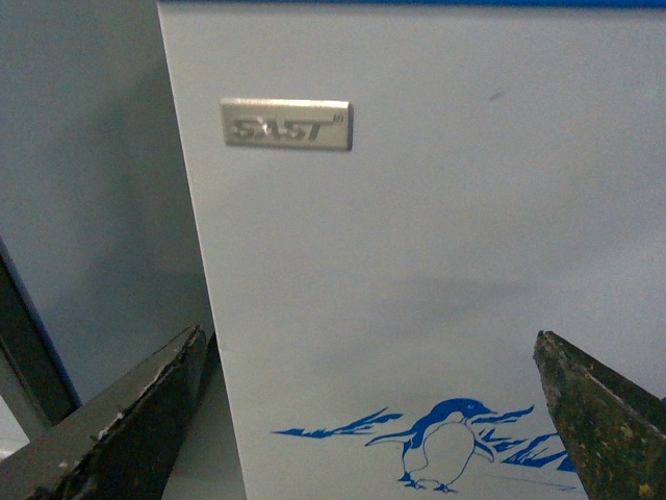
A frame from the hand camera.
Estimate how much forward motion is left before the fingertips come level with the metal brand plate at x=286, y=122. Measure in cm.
15.0 cm.
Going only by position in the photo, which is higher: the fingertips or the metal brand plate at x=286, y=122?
The metal brand plate at x=286, y=122.
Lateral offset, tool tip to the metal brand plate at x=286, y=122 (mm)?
33 mm to the left.
